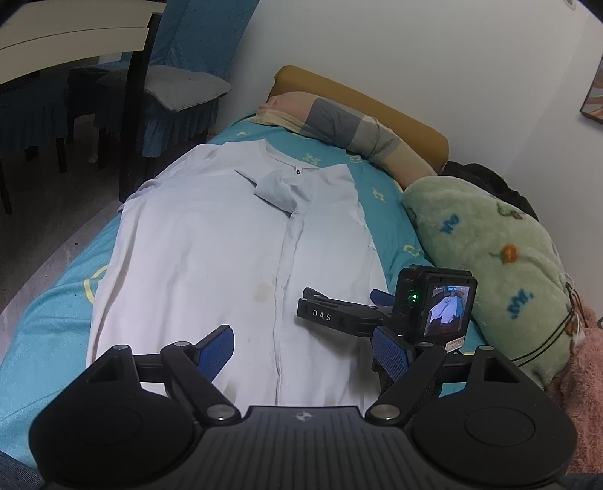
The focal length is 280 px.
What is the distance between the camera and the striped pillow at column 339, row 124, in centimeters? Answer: 81.3 cm
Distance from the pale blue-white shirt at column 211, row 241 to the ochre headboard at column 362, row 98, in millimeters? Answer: 1029 mm
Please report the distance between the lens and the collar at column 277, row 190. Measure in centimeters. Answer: 45.2 cm
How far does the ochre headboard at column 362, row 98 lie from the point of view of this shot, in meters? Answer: 1.037 m
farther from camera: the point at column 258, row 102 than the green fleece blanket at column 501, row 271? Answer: yes
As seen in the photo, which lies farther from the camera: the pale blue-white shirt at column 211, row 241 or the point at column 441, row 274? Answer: the pale blue-white shirt at column 211, row 241
